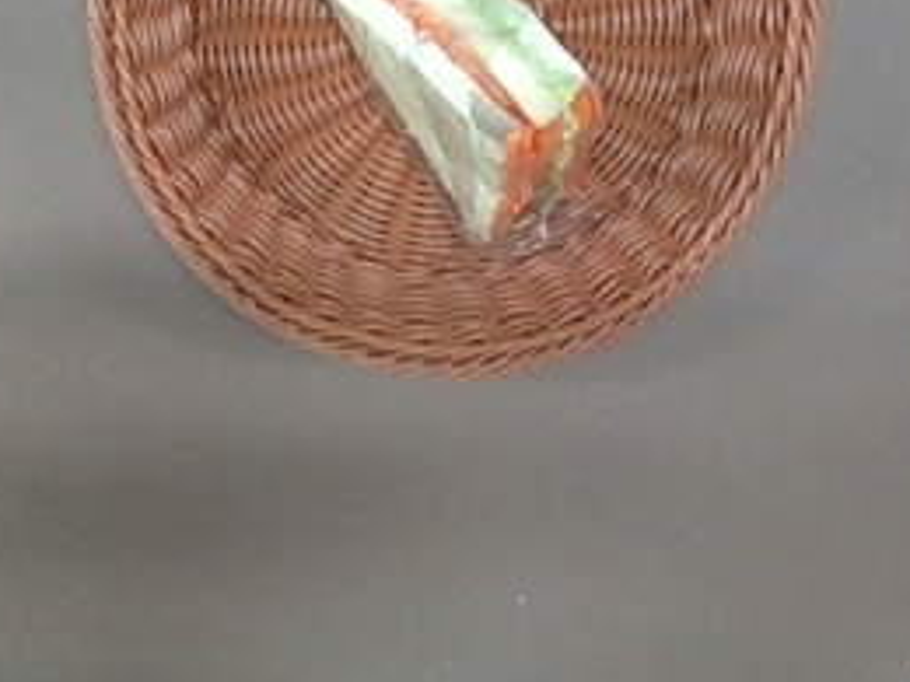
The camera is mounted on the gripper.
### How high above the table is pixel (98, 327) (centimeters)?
0.0 centimeters

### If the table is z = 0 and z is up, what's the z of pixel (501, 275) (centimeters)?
2.1 centimeters

